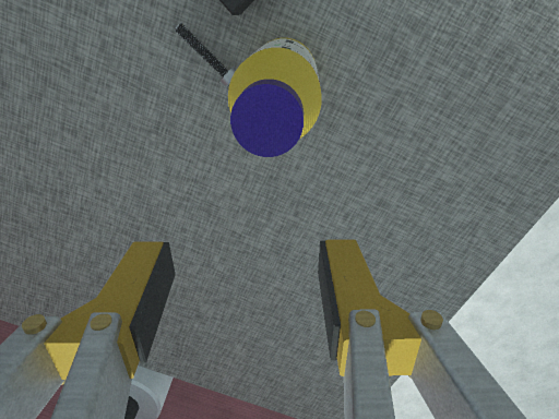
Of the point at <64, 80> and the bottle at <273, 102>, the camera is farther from the point at <64, 80>.
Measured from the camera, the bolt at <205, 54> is 267 mm away.
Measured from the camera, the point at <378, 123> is 293 mm away.
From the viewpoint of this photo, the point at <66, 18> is 271 mm away.
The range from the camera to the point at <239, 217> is 339 mm.
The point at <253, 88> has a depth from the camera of 149 mm.
